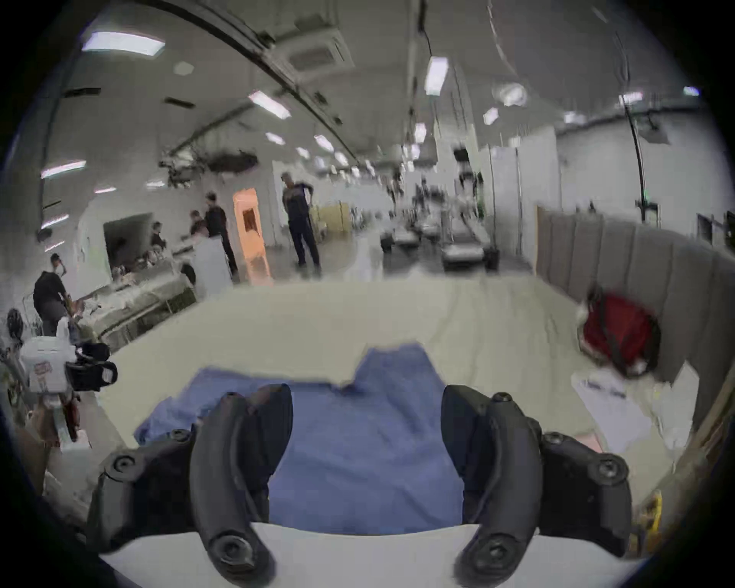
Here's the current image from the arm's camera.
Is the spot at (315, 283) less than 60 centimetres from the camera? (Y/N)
N
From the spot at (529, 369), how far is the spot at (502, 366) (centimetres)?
roughly 7.2 centimetres
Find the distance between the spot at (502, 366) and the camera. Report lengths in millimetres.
It's 430 millimetres away.
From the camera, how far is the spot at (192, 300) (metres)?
1.821 metres.
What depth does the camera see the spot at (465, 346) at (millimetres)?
It's roughly 529 millimetres from the lens.
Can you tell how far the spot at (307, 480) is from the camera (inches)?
It's roughly 9.5 inches from the lens.
